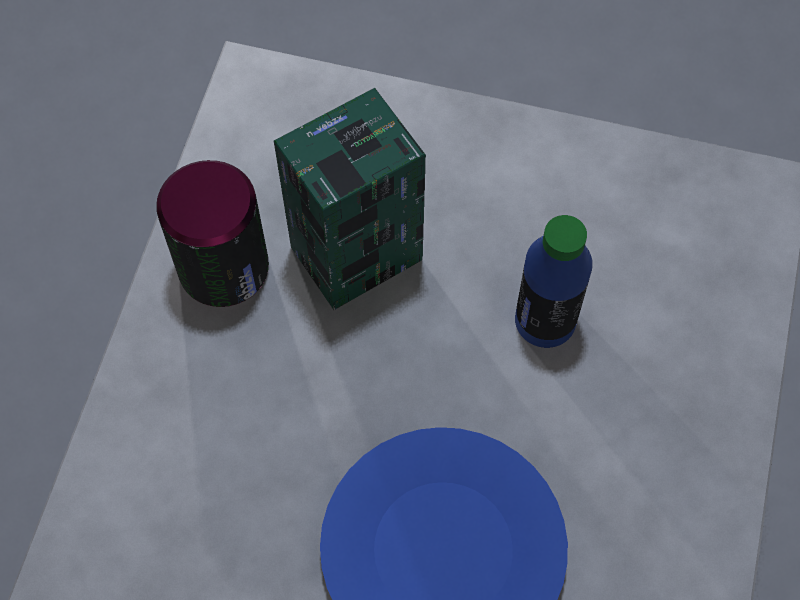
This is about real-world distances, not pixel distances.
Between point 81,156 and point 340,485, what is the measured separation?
3.576 feet

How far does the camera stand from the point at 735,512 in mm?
967

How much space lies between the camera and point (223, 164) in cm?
97.2

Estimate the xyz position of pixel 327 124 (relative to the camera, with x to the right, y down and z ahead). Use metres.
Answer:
(-0.052, -0.125, 0.926)

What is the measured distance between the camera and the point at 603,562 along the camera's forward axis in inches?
37.43

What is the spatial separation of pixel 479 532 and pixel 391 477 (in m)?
0.077

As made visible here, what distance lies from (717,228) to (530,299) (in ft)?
0.671

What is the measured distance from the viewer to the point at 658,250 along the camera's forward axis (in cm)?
106.4

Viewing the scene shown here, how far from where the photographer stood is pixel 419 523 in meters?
0.960

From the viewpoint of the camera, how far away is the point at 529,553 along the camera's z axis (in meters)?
0.944

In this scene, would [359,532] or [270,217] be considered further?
[270,217]

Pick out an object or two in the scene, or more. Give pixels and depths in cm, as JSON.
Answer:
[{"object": "bottle", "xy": [554, 283], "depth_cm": 93.2}, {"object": "can", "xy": [214, 232], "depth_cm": 94.6}]

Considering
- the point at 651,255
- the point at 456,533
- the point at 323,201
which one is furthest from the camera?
the point at 651,255

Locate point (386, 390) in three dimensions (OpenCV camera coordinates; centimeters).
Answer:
(-1.1, 7.1, 101.0)

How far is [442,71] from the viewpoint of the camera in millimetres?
1966

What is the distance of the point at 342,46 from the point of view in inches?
78.23

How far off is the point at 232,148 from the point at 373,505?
0.341 metres

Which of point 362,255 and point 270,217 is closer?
point 362,255
